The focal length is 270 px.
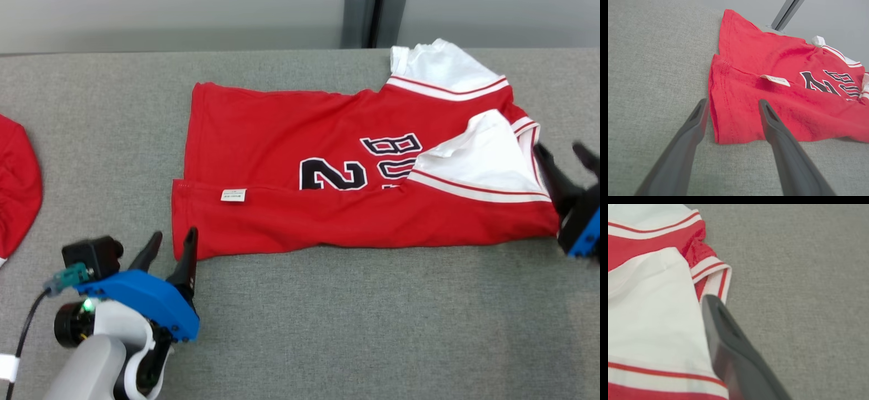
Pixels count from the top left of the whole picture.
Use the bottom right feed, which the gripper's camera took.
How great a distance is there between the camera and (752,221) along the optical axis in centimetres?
29.2

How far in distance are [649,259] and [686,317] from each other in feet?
0.219

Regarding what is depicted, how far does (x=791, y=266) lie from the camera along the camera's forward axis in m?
0.258

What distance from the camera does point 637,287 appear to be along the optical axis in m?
0.209

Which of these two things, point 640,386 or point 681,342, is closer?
point 640,386

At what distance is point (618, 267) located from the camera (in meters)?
0.216

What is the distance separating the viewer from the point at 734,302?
22.9 centimetres

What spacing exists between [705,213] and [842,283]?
0.492 feet

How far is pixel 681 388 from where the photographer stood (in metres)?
0.172

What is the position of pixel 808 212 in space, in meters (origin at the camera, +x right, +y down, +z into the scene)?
(0.071, -0.095, 0.307)

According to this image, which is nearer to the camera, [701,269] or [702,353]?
[702,353]

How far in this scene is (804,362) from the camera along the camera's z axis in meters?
0.211

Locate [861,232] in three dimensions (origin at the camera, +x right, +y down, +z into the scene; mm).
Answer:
(114, -67, 294)

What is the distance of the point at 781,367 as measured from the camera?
0.206 metres

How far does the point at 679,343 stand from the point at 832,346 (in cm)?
11.1

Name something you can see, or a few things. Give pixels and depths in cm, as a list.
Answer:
- white sleeve (639, 322): 19.4 cm

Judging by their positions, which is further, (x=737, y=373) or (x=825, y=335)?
(x=825, y=335)

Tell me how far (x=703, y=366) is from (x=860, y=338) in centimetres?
12.0
